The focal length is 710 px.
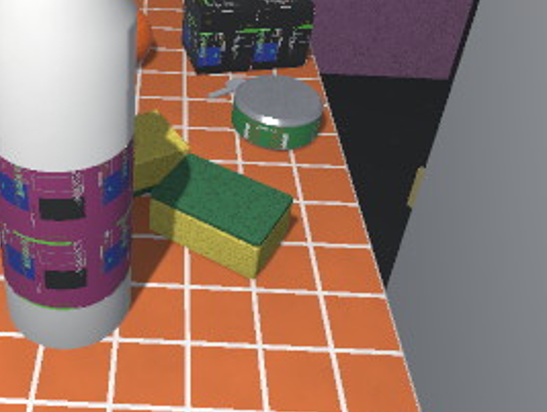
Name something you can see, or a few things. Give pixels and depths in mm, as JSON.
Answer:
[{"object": "box", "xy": [246, 25], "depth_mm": 730}, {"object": "sponge", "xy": [220, 214], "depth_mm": 540}, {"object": "bottle", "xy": [60, 111], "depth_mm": 352}, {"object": "can", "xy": [277, 111], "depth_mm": 659}]

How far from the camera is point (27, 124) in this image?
355 mm

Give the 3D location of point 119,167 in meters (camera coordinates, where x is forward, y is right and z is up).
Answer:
(0.405, -0.089, 0.022)

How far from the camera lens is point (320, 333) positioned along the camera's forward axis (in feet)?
1.729

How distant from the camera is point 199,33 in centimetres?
71.7

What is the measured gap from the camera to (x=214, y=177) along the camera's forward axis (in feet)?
1.870

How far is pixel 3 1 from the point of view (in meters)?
0.322

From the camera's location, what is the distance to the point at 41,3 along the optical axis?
0.320m

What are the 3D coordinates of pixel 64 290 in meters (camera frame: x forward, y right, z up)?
(0.442, -0.131, -0.053)

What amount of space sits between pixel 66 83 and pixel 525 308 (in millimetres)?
905

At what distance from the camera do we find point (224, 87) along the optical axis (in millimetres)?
742

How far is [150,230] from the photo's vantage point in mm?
573

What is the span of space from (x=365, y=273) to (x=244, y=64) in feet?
0.958
